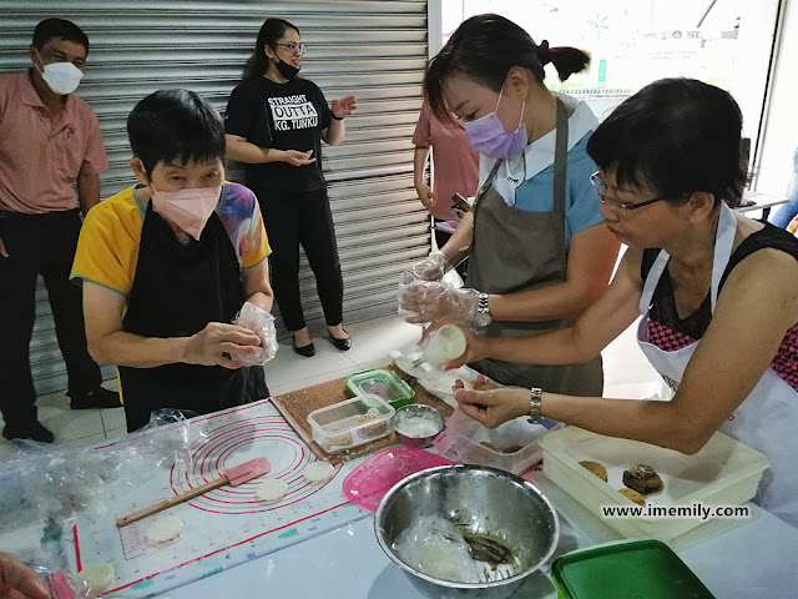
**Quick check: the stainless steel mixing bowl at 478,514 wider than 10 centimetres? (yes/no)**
yes

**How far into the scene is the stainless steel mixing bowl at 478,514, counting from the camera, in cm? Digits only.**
138.6

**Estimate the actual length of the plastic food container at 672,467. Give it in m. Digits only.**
0.370

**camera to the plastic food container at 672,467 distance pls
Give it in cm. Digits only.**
143.8

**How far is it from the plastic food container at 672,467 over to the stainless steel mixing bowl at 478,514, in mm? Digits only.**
363

